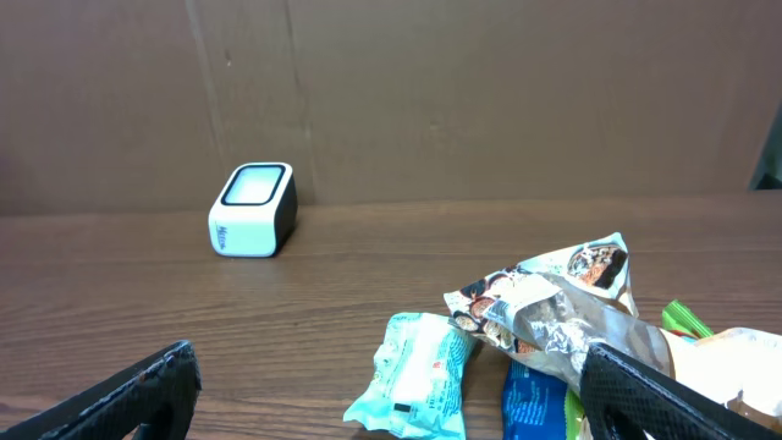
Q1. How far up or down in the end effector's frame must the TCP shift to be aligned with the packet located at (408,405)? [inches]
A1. Move 5.7 in down.

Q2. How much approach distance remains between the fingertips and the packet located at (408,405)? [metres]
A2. Still 0.110 m.

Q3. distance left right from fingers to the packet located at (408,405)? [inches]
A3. Close to 0.5 in to the right.

